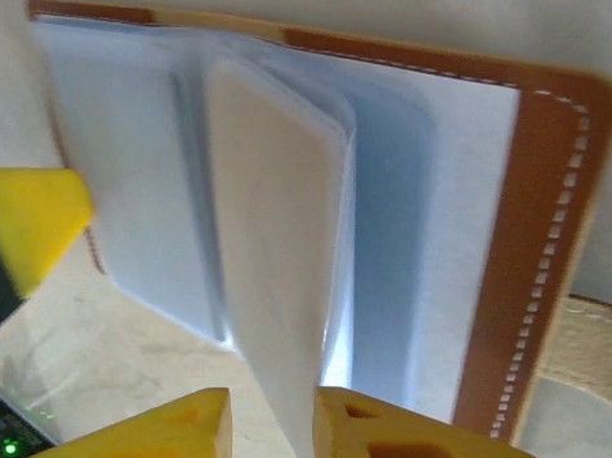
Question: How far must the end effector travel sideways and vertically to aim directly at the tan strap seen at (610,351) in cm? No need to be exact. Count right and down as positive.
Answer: (7, -1)

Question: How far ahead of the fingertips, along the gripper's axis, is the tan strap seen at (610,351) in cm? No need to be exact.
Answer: 1

